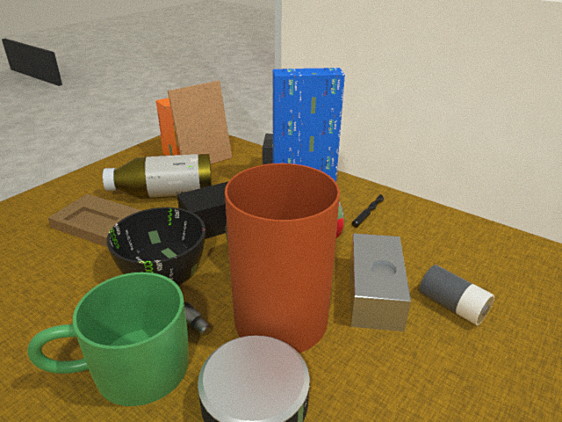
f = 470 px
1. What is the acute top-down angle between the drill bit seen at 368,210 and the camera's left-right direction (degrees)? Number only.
55
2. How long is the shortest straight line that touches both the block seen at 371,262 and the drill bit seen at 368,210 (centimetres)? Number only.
6.6
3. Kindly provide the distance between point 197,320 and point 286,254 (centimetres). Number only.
13.3
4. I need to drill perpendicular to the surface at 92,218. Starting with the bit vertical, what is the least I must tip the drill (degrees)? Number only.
1
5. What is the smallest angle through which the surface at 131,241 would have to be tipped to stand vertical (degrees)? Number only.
16
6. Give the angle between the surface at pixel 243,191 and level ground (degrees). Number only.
90
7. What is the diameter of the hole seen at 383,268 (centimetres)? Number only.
2.5
